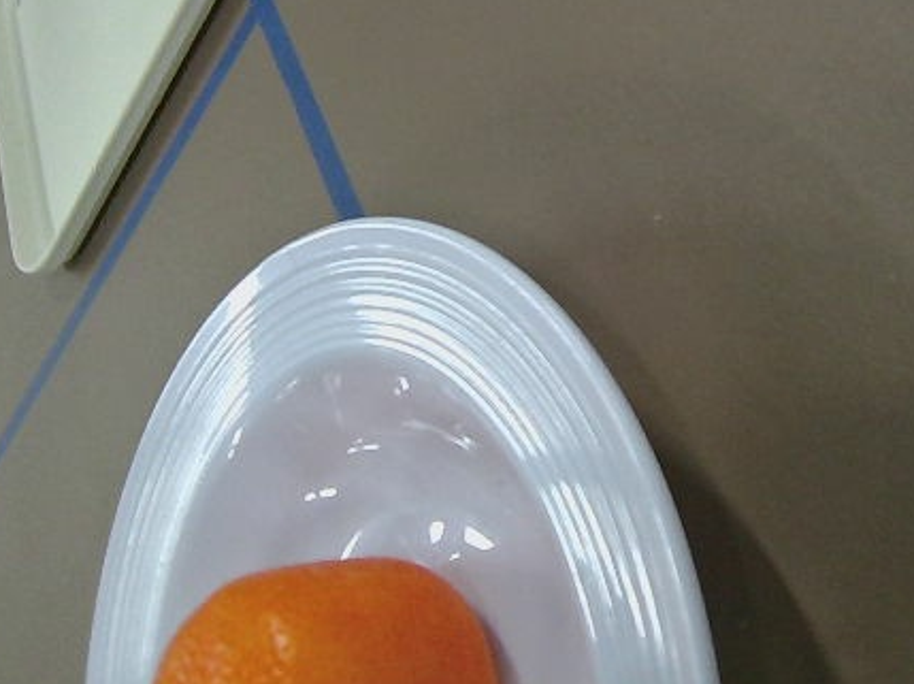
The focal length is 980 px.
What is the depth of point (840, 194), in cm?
19.9
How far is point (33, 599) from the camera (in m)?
0.516
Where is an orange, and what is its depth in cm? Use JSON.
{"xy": [333, 665], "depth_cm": 20.1}
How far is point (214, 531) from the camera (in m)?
0.278
